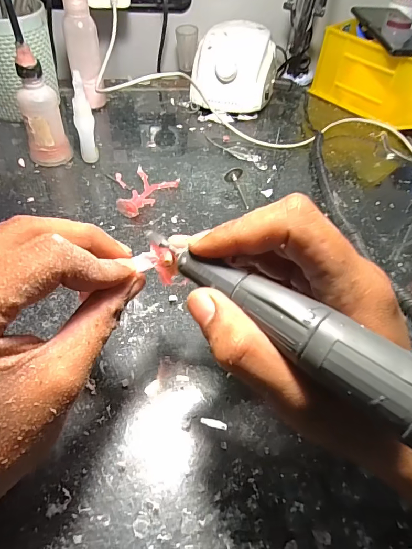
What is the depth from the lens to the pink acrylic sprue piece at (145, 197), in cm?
36.7
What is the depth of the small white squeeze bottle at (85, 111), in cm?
37.7
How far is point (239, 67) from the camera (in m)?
0.457
